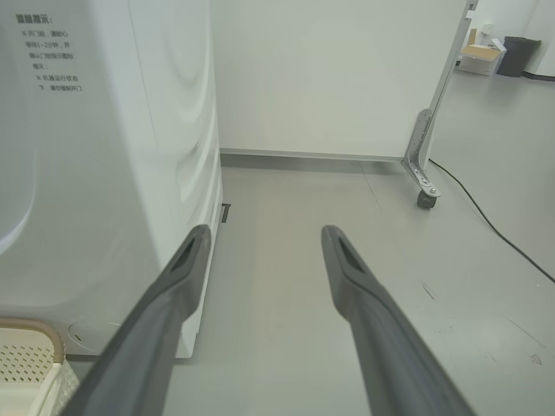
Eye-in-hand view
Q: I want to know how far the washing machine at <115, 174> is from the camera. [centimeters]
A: 20.5
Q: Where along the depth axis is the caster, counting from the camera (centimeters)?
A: 79.3
